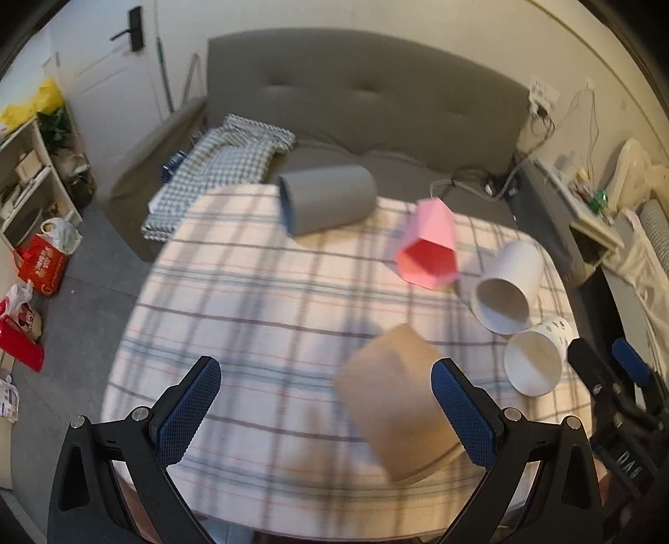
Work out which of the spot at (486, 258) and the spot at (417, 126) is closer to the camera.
The spot at (486, 258) is nearer.
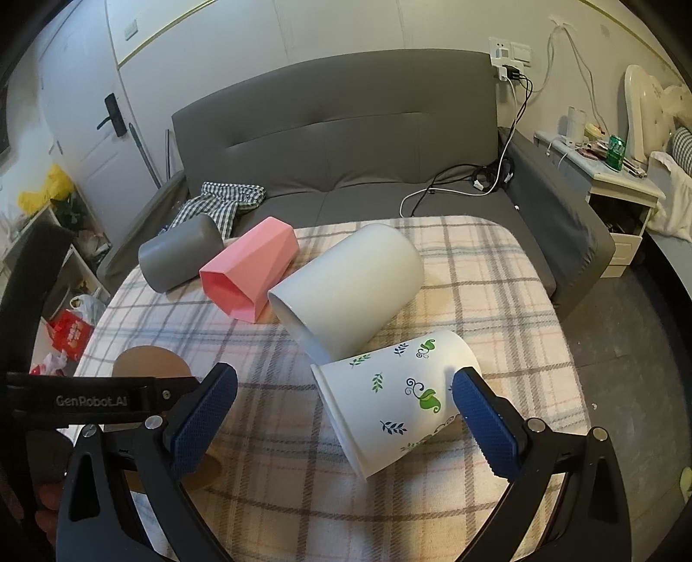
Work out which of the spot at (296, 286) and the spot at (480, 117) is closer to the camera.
The spot at (296, 286) is nearer.
